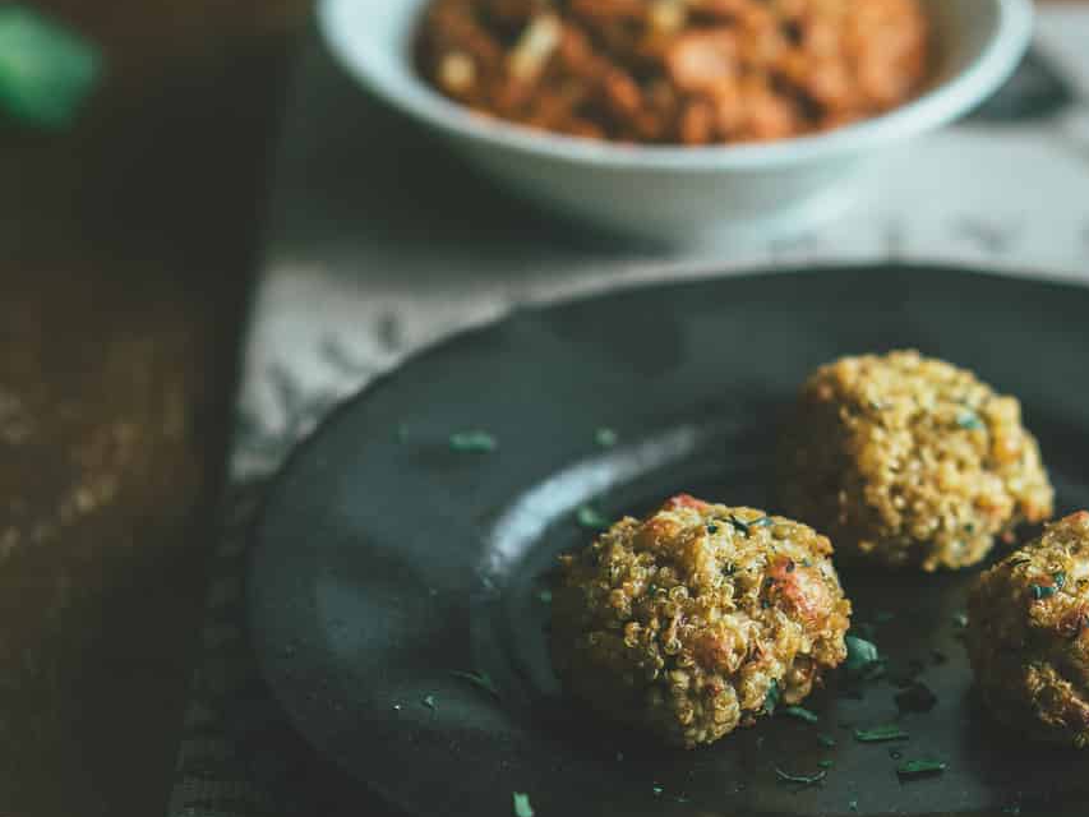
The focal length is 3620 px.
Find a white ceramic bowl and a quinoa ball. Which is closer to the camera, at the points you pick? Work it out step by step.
White ceramic bowl: pixel (669, 171), depth ~ 73.5 cm
Quinoa ball: pixel (697, 619), depth ~ 61.0 cm
Comparison: 61.0 < 73.5
Closer to the camera: quinoa ball
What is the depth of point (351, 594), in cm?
63.3
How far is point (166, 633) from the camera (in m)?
0.667
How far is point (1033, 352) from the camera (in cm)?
70.3
